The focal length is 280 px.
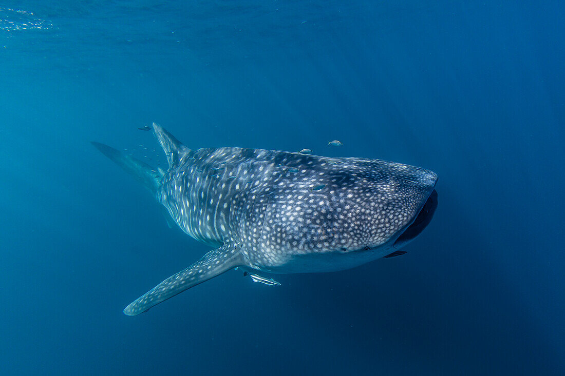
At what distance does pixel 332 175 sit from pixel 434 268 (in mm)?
6932

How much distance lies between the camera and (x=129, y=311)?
3.98 m

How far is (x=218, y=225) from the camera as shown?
4.57 meters

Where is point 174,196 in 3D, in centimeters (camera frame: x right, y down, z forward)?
(-236, 18, 614)

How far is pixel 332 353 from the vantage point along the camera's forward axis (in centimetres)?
695

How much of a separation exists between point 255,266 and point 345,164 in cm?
188

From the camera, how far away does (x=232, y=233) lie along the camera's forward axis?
419cm

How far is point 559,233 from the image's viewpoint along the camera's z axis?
11031mm

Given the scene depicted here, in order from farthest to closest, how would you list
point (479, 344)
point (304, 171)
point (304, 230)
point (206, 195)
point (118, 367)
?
point (118, 367)
point (479, 344)
point (206, 195)
point (304, 171)
point (304, 230)

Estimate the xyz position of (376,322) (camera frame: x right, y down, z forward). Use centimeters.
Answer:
(238, 341, 710)

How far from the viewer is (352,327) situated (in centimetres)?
714

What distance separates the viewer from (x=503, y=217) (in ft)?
37.4

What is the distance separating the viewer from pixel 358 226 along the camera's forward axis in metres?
2.57

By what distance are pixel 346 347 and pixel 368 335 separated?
62cm

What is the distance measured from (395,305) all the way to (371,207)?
5.98 metres

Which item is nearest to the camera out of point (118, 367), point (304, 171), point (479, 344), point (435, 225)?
point (304, 171)

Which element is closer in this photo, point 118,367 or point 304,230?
point 304,230

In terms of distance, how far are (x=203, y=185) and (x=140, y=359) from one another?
676 cm

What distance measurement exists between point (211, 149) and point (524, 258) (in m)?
11.2

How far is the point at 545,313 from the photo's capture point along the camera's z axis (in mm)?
8203

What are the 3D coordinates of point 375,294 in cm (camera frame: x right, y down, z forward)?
(248, 286, 750)

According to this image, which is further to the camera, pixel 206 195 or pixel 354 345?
pixel 354 345

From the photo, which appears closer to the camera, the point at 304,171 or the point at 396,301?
the point at 304,171
